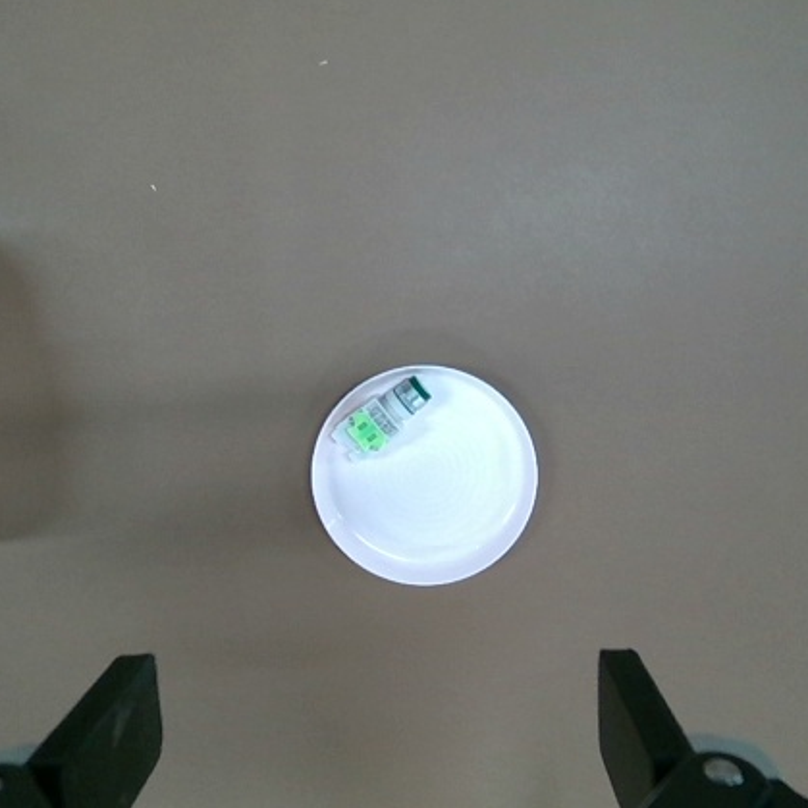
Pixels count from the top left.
Is the closest approach of the TCP's axis to the small green-and-silver component @ (384, 421) within 0.05 meters? (yes/no) -> Yes.
remaining gripper advance to the small green-and-silver component @ (384, 421)? -> 0.431 meters.
